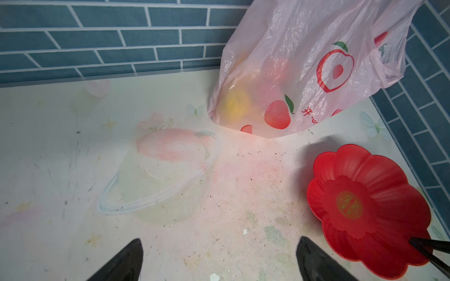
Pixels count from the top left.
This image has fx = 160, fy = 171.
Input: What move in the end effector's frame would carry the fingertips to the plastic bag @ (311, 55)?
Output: 0.152 m right; 0.107 m up; 0.228 m forward
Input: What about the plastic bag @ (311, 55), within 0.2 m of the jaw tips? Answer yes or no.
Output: no
